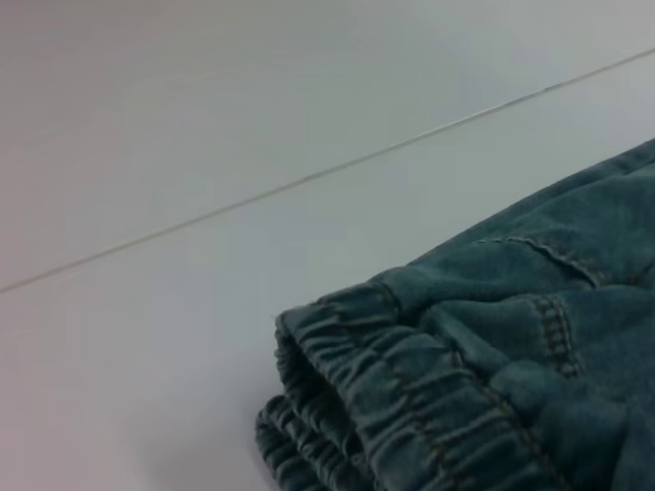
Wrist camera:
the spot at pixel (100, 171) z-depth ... 44 centimeters
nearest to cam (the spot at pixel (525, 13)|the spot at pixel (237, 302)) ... The spot at pixel (237, 302)
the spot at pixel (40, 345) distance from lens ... 32 centimeters
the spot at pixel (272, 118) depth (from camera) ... 48 centimeters
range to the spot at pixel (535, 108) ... 46 centimeters
